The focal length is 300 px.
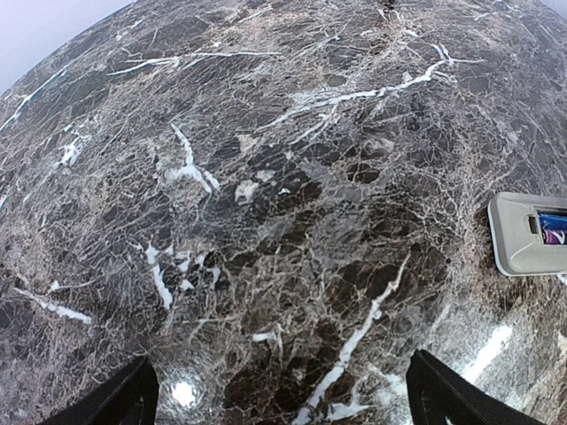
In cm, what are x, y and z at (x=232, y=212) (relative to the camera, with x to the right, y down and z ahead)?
(-2.5, 0.0, 17.2)

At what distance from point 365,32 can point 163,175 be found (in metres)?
0.216

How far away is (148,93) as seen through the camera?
8.89 inches

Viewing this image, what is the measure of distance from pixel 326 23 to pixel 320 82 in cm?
9.2

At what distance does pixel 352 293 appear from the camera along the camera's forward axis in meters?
0.147

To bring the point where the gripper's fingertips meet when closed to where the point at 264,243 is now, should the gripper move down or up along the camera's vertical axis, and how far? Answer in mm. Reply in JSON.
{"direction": "up", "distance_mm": 38}

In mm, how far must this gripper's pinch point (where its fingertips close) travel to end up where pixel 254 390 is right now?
51

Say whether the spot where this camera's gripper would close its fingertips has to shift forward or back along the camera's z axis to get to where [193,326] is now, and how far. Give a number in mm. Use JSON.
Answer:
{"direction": "forward", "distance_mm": 54}

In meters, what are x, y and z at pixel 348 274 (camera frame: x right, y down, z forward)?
(0.037, 0.031, 0.151)

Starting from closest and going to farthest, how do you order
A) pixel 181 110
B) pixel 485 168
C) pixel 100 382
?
pixel 100 382, pixel 485 168, pixel 181 110

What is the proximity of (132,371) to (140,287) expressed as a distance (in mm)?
87

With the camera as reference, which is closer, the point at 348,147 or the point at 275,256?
the point at 275,256

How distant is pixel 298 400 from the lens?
0.416 feet

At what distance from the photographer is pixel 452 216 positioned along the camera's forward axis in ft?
0.518

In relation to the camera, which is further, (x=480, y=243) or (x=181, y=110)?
(x=181, y=110)

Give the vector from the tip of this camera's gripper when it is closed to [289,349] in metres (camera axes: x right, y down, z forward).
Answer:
(0.004, 0.012, 0.046)

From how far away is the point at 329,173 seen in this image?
0.580ft

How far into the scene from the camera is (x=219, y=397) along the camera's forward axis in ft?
0.428

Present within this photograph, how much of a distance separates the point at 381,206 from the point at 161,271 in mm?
129

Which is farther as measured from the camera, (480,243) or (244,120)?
(244,120)

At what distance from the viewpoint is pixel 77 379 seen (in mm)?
136

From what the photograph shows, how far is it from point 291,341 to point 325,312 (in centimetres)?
2.2

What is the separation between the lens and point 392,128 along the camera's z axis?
18.7cm

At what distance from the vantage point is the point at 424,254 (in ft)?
0.495

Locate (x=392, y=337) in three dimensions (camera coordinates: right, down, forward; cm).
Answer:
(5.8, 6.2, 13.5)

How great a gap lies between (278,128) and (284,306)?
11.3 cm

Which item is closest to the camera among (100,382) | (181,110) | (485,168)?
(100,382)
